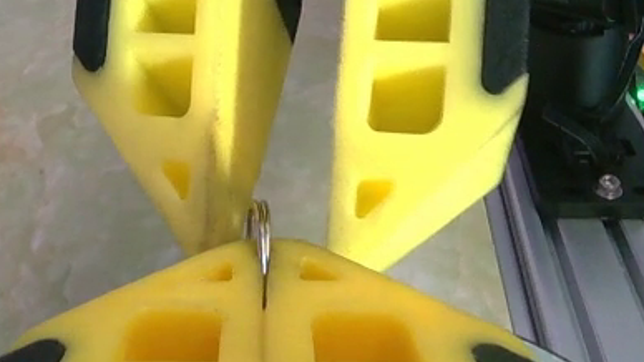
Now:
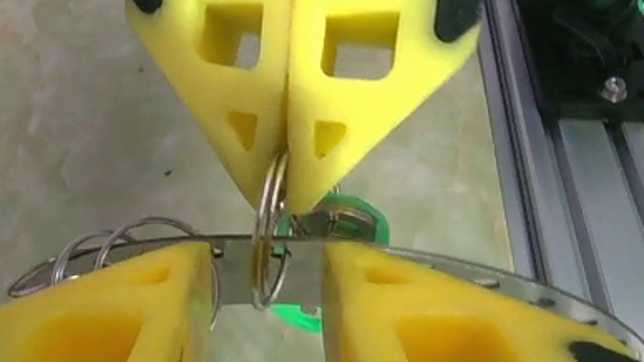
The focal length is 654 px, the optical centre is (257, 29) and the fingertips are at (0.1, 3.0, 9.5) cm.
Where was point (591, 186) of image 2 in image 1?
[594, 285]
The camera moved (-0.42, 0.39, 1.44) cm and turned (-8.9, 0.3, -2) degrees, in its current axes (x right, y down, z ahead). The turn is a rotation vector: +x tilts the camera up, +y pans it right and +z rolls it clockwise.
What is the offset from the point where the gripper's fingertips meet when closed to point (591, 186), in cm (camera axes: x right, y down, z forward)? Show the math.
In image 1: (594, 285)
Lens distortion: small
Corrected for the turn = (594, 285) rotated by (8.9, -0.3, 2) degrees = (567, 184)
Parallax in x = 567 - 591 = -24 px
Pixels from centre = 567 - 257 = 310 px
Depth = (focal length * move right - pixels from centre * move ahead) / parallax = (654 * (-0.42) - 310 * 1.44) / (-24) = (-274.68 - 446.4) / (-24) = -721.08 / (-24) = 30.0 cm
Right of the camera ≈ 15.5 cm
Down from the camera ≈ 7.3 cm
From the fingertips = (right, down, depth) - fingertips = (15.5, 7.3, 30.0) - (0.1, 3.0, 9.5) = (15.4, 4.3, 20.5) cm
Between the fingers? no
